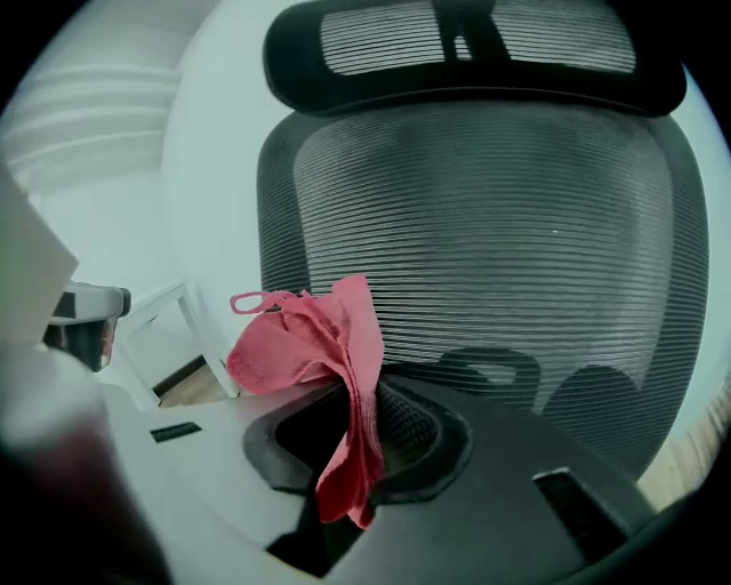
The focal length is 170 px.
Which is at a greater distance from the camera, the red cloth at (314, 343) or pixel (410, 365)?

pixel (410, 365)

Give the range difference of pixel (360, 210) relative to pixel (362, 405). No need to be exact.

0.05 m

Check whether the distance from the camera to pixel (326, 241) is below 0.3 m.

yes

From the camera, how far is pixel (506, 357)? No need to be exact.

0.09 m

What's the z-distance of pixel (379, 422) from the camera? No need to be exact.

0.09 m

